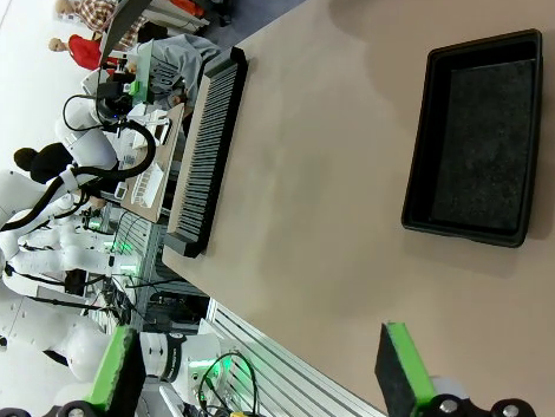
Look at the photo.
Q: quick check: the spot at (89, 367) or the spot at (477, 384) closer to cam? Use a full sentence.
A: When the spot at (89, 367) and the spot at (477, 384) are compared by distance to the camera, the closer is the spot at (477, 384).
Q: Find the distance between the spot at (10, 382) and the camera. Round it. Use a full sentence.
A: In camera coordinates, the spot at (10, 382) has a depth of 378 cm.
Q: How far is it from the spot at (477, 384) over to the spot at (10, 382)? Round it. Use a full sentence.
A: The vector from the spot at (477, 384) to the spot at (10, 382) has a length of 499 cm.
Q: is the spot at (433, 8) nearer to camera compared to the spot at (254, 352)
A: yes
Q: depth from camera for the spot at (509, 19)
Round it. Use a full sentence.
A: The spot at (509, 19) sits 36 cm from the camera.
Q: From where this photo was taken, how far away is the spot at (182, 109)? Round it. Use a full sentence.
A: The z-distance from the camera to the spot at (182, 109) is 204 cm.
